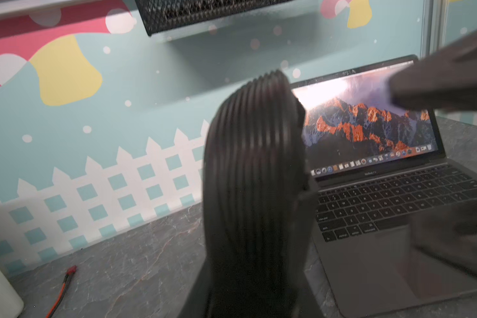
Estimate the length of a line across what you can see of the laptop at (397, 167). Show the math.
Actual size ≈ 38.5 cm
Opposite edges: (375, 63), (427, 303)
Size in the image = √((427 - 375)² + (303 - 63)²) = 246 px
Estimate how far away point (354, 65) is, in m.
0.558
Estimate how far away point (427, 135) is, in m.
0.433
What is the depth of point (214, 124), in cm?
5.9
